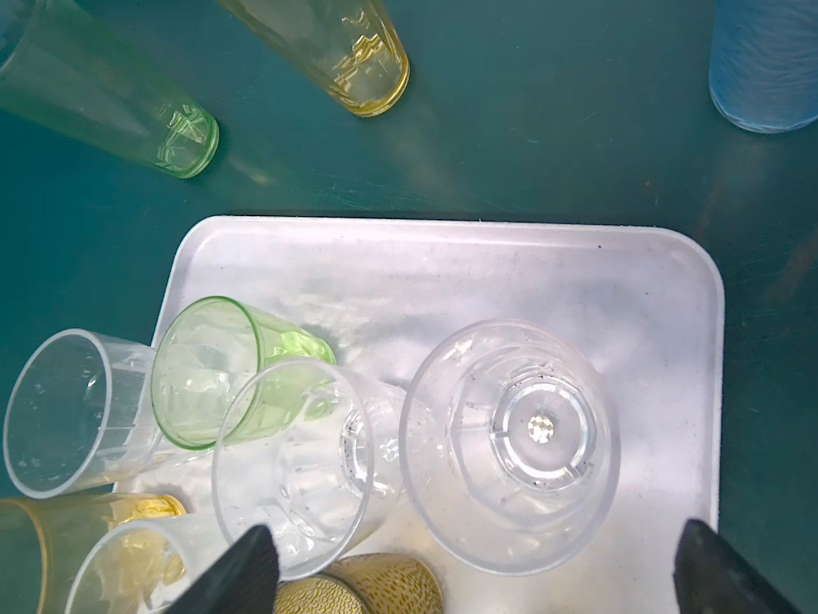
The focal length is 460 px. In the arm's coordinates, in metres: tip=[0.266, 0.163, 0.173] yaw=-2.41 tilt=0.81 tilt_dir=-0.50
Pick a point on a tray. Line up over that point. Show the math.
Tray: pixel (380, 285)
Spot straight below the gripper: (565, 491)
Offset right in the picture ≈ -0.115 m
Offset up in the picture ≈ 0.115 m
Picture right, in the arm's axes = (cos(yaw), sin(yaw)) = (cos(-2.41), sin(-2.41)) = (-0.744, -0.668)
Picture up, in the arm's axes = (-sin(yaw), cos(yaw)) = (0.668, -0.744)
Move = offset right · picture right + offset up · picture up = -0.115 · (-0.744, -0.668) + 0.115 · (0.668, -0.744) = (0.162, -0.009) m
Goal = tip + move = (0.266, 0.163) + (0.162, -0.009) = (0.428, 0.154) m
Length of the move = √(0.162² + (-0.009)²) = 0.162 m
Lined up before the move (within 0.02 m)? 0.162 ≥ 0.02, so no
